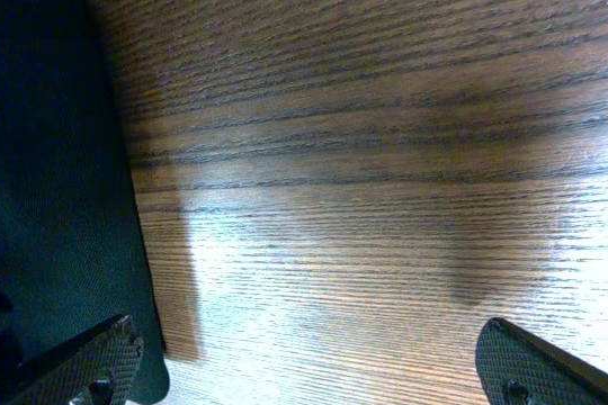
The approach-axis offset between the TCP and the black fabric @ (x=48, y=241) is 51 mm.
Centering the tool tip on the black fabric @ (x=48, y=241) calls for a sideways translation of 102 mm left.
